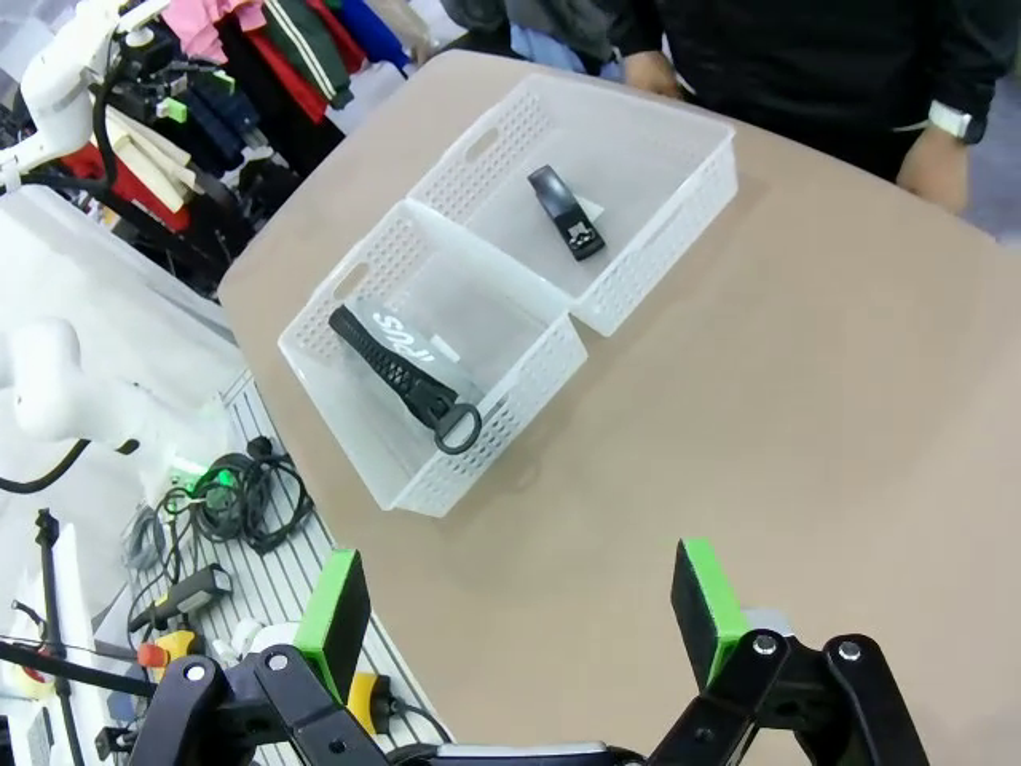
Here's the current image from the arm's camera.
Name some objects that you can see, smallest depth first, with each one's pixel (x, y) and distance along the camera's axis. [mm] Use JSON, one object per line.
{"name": "white smartwatch", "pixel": [970, 130], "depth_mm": 384}
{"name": "black rubber strap", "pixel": [428, 399], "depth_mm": 450}
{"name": "white plastic basket", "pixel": [659, 174], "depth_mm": 545}
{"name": "white plastic basket", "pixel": [509, 329], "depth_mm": 551}
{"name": "black cable bundle", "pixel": [230, 500], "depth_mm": 833}
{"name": "red garment", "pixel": [310, 99], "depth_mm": 1607}
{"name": "red garment", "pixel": [353, 56], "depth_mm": 1643}

